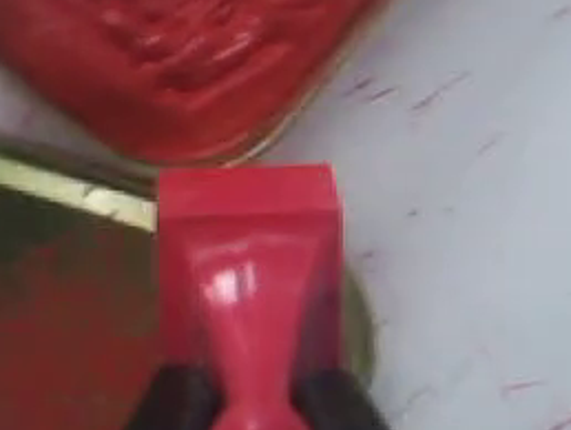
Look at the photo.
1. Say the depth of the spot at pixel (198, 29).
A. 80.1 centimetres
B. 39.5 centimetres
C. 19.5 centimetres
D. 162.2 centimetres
C
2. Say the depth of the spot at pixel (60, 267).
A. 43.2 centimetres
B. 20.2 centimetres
B
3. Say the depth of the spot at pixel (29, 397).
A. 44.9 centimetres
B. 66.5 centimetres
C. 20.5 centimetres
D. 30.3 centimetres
C
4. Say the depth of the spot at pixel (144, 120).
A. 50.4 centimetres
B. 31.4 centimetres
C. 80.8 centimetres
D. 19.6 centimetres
D
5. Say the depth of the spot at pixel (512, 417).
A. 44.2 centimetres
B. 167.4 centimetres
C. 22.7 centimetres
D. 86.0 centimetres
C
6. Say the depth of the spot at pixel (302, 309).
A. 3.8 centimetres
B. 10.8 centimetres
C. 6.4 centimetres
B
